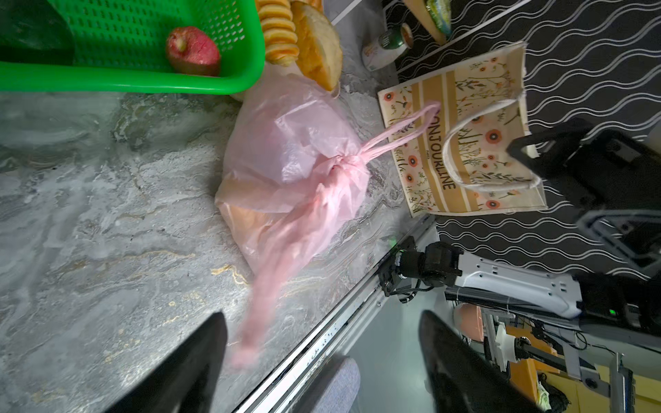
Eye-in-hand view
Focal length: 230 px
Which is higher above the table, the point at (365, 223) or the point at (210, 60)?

point at (210, 60)

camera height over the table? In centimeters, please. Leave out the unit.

32.6

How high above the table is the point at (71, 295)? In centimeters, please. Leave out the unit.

0.0

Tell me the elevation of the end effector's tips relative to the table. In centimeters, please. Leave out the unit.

25.3

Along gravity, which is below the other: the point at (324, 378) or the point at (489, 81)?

point at (324, 378)

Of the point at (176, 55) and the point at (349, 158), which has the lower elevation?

point at (176, 55)

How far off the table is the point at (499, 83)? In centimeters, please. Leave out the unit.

26.4

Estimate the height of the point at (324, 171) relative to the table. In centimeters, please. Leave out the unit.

15.5

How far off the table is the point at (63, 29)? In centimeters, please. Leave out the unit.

5.6

